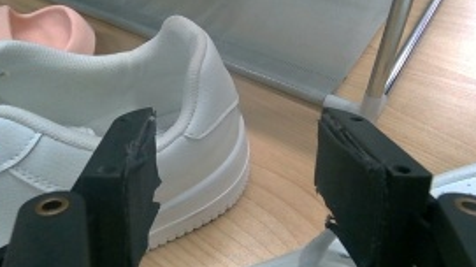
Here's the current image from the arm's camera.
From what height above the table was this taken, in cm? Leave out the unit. 20.0
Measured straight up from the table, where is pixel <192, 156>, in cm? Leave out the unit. 6.0
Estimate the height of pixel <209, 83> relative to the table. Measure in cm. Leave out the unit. 8.5
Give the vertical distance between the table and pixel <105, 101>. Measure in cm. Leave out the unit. 5.4
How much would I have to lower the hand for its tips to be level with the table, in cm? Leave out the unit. 11.2
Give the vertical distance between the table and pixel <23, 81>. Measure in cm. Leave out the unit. 8.4
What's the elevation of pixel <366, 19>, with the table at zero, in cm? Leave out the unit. 0.0
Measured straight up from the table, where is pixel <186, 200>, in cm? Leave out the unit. 3.2
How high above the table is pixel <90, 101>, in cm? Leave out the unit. 5.8
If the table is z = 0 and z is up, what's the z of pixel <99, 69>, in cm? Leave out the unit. 7.5
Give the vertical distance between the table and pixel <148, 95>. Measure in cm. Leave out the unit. 4.8
